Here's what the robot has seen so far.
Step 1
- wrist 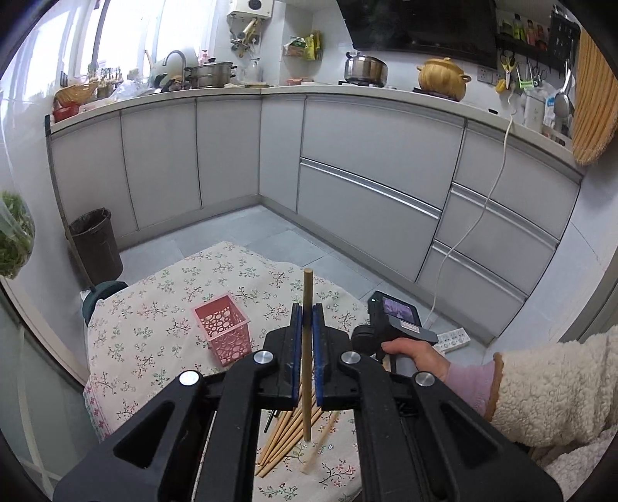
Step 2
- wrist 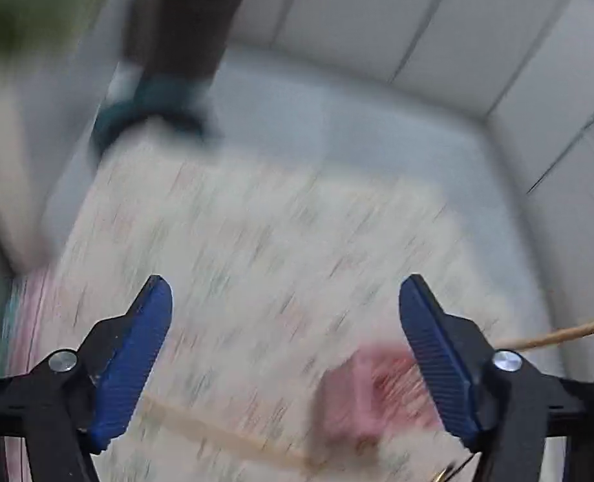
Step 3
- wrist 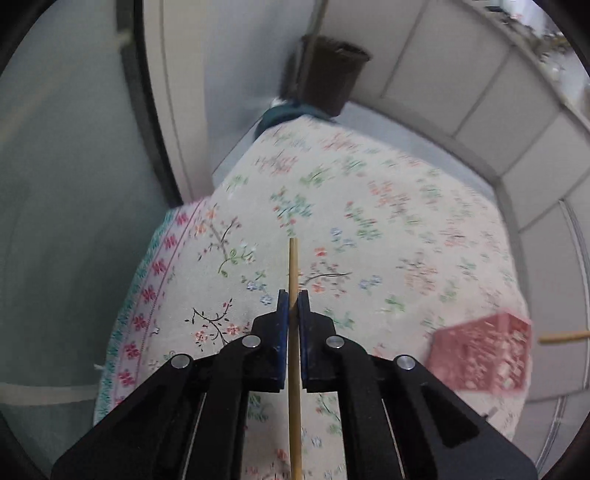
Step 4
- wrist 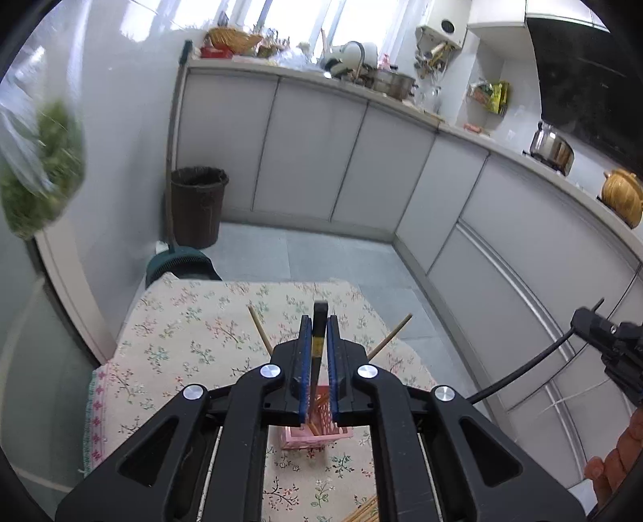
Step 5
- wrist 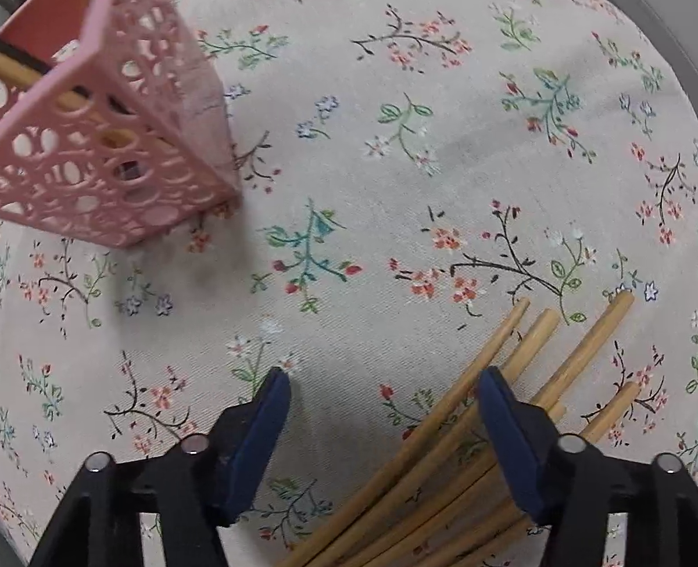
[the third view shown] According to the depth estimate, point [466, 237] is 28.8 centimetres from the camera.
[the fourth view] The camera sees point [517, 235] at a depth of 64.6 centimetres.
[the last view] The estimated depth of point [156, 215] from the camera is 12.9 centimetres.
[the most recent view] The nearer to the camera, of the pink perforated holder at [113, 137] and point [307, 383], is the pink perforated holder at [113, 137].
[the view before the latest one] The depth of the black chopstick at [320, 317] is 11.9 centimetres.
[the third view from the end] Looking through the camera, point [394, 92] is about 79.2 centimetres away.
